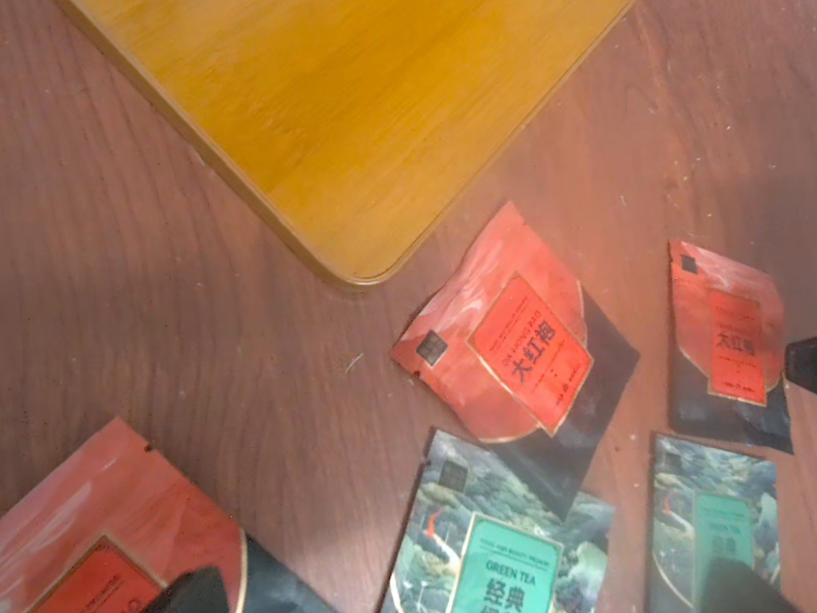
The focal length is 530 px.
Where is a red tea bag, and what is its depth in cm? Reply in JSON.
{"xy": [514, 344], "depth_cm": 20.8}
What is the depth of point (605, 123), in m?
0.260
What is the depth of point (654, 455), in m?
0.233
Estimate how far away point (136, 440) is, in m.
0.146
